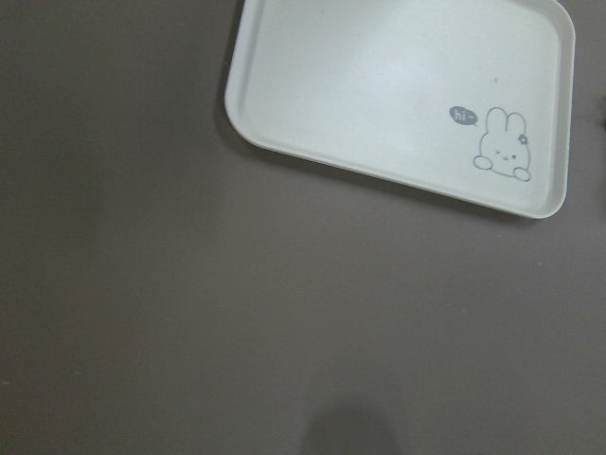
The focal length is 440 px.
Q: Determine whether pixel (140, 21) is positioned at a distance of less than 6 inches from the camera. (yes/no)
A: No.
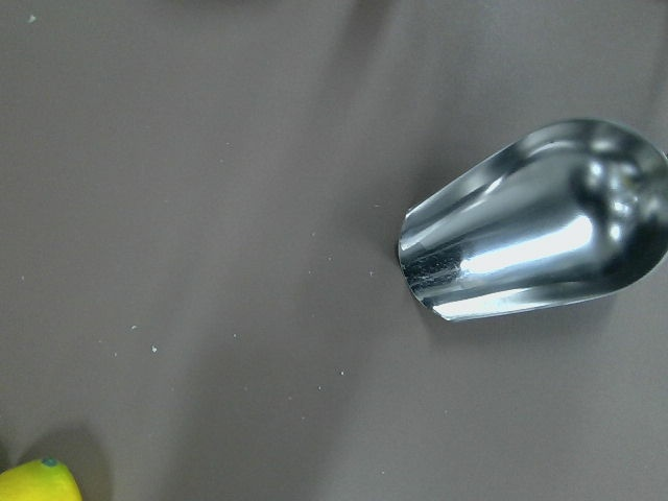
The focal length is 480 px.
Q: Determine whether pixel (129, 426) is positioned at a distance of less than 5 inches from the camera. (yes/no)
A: No.
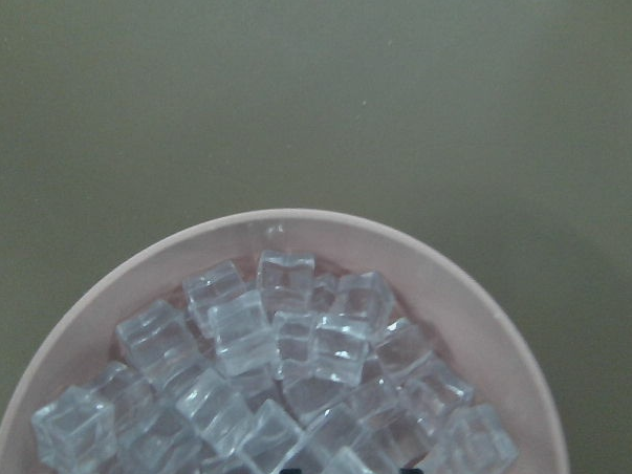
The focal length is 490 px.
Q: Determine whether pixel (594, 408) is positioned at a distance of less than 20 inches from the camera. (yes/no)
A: Yes.
